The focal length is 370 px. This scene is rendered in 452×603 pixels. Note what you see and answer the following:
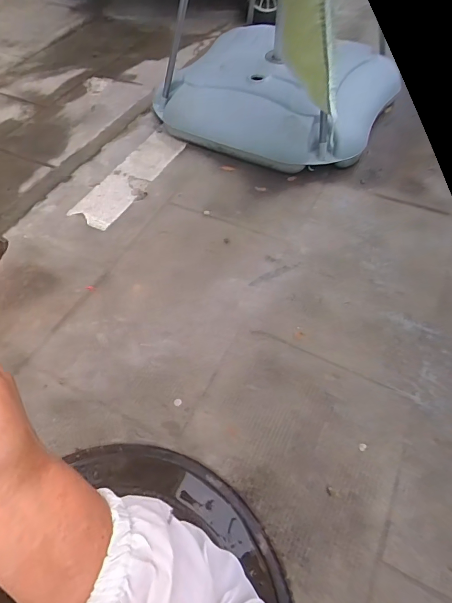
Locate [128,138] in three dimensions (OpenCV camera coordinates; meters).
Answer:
(-0.351, -0.587, 1.344)

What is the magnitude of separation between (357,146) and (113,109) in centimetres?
95.3

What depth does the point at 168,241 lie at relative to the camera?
1030mm

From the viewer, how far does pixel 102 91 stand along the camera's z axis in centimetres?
157.4

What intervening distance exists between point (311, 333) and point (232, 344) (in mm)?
186

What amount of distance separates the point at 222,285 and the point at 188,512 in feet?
1.69

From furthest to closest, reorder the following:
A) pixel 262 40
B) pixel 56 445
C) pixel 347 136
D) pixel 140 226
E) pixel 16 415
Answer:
pixel 262 40 > pixel 347 136 > pixel 140 226 > pixel 56 445 > pixel 16 415

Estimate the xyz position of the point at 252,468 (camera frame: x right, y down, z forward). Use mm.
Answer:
(51, 314, 706)

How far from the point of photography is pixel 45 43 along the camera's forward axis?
1.89 m

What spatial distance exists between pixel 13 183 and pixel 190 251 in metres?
0.69

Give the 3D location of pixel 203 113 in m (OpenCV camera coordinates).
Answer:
(-0.076, -0.632, 1.260)

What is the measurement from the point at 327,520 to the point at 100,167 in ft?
3.87

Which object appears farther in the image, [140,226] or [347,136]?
[347,136]

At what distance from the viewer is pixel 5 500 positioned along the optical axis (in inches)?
8.01

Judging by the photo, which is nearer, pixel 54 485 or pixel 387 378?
pixel 54 485

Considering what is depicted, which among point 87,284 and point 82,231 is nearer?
point 87,284

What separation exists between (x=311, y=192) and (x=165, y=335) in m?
0.64

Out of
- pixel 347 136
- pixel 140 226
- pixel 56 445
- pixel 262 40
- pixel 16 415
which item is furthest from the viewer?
pixel 262 40

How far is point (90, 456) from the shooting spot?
28.79 inches

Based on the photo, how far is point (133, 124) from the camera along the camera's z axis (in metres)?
1.40

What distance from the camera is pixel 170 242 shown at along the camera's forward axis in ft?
3.37

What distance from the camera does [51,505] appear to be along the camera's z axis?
0.22 metres

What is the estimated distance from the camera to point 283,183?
1174 millimetres
